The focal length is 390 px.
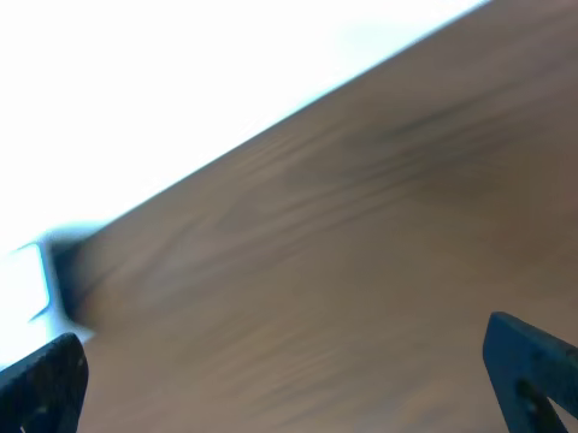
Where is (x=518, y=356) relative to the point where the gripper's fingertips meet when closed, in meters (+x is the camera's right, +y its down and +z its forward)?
(0.052, -0.005, -0.012)

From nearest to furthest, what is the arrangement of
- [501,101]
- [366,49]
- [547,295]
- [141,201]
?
[547,295] < [501,101] < [366,49] < [141,201]

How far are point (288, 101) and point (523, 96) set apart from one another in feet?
0.770

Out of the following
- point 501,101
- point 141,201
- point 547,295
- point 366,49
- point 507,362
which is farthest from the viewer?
point 141,201

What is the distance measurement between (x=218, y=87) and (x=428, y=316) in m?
0.293

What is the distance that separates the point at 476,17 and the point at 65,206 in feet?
1.670

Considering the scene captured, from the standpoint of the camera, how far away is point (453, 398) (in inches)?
11.97

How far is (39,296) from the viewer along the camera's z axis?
0.452 metres

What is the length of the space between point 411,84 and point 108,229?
407mm

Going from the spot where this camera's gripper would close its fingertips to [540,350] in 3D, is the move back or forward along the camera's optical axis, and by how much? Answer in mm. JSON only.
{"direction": "back", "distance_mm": 17}

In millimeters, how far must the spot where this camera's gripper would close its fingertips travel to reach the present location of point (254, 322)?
298

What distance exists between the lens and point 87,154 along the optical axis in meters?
0.400

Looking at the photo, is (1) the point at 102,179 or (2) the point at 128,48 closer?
(2) the point at 128,48

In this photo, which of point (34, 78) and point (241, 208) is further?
point (241, 208)

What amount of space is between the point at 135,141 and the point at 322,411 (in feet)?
1.057

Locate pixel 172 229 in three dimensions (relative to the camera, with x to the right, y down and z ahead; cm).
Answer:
(-13.9, 1.5, 46.0)

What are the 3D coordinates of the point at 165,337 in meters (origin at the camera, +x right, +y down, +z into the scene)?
(-0.131, 0.128, 0.408)

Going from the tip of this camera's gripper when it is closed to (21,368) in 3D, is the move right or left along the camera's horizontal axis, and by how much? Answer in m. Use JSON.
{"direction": "left", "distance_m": 0.046}

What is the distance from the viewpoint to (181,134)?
1.396ft

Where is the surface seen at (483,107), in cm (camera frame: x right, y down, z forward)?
(18.9, -10.7, 38.7)

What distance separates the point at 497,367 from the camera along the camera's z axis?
0.090 metres

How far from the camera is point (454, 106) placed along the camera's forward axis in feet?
1.304

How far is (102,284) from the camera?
0.468 meters

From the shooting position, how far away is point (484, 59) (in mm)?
406

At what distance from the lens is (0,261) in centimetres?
48.2

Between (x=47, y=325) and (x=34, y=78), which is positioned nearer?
(x=34, y=78)

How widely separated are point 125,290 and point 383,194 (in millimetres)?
311
